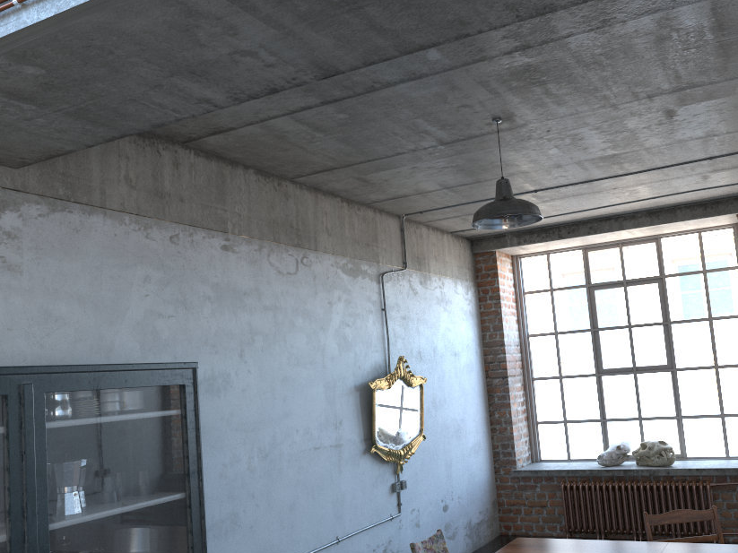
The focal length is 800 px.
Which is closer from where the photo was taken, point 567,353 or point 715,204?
point 715,204

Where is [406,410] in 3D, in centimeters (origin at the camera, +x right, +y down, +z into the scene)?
(39, 137, 817)

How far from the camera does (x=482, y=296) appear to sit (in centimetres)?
1069

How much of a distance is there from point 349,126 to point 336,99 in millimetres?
563

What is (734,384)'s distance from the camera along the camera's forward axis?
9.90 metres

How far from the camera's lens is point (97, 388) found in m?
3.92

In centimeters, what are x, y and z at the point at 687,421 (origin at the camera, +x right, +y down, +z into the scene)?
(401, 183, 1011)

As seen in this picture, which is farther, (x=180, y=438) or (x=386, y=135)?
(x=386, y=135)

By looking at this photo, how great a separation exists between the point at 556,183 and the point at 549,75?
9.94 ft

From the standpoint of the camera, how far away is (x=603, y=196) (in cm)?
870

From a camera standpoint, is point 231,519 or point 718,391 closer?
point 231,519

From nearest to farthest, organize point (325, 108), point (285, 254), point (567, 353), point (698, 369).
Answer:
point (325, 108)
point (285, 254)
point (698, 369)
point (567, 353)

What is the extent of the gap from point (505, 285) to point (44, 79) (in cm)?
830

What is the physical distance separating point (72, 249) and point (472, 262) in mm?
6796

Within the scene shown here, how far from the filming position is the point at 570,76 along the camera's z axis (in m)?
5.01

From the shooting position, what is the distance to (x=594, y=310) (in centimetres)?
1076

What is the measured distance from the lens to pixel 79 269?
4.68m

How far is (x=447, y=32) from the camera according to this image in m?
3.10

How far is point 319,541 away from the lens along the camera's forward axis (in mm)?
6571

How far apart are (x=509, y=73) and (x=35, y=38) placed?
2.92 meters

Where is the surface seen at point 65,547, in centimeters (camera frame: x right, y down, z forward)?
(-142, 127, 366)

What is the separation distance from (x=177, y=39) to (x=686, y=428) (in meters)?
9.02

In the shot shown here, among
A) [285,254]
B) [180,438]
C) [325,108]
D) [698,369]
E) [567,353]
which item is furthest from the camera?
[567,353]
